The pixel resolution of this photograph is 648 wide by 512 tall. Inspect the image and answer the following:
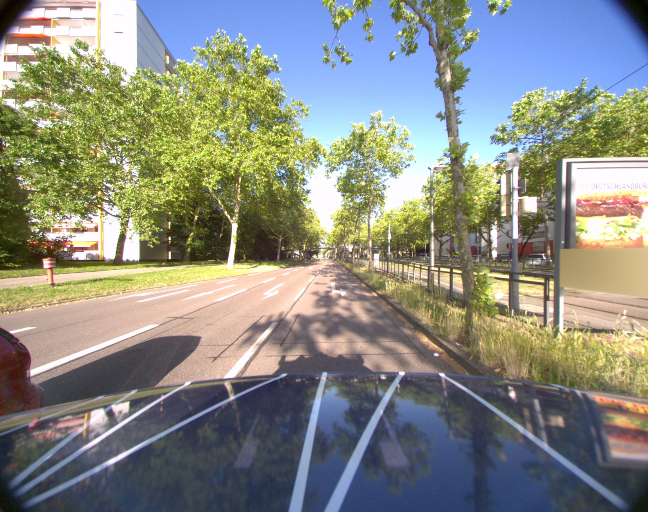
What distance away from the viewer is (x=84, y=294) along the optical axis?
31.7 feet

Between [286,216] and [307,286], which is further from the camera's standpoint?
[286,216]

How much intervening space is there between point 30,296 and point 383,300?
13.1 meters

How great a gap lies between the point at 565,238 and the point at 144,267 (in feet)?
86.4

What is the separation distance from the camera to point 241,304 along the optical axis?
8.54 metres

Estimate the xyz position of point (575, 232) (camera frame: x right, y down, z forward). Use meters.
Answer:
(3.47, -0.36, 3.15)

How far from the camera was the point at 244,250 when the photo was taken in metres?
45.6

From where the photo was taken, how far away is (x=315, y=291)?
1082cm

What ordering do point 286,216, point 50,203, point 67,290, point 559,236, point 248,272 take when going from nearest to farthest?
1. point 559,236
2. point 67,290
3. point 50,203
4. point 248,272
5. point 286,216

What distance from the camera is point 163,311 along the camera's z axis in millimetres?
7666

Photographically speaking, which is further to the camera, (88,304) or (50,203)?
(50,203)

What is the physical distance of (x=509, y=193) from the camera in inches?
222

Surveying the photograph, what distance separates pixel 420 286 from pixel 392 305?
2.19 metres

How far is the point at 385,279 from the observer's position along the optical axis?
41.5 feet

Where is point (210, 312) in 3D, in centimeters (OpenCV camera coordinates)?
(-369, 174, 735)

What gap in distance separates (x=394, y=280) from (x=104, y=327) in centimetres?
1100

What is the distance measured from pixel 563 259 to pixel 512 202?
3038 mm

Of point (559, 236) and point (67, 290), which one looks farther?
point (67, 290)

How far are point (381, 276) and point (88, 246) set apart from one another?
46084mm

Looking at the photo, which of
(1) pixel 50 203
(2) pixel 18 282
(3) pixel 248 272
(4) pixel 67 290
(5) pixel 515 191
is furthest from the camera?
(3) pixel 248 272

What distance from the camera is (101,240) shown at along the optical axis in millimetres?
34031

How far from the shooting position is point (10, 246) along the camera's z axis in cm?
1365

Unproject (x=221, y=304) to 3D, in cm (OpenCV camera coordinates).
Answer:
(-388, 173, 853)
